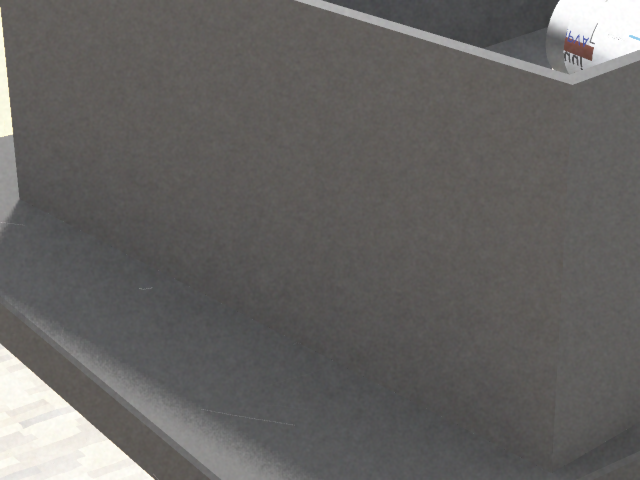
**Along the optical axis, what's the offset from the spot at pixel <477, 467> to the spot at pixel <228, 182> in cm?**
about 10.5 centimeters

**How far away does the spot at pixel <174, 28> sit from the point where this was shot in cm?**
about 78.0 centimeters

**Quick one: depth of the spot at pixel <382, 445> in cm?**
about 69.7 centimeters

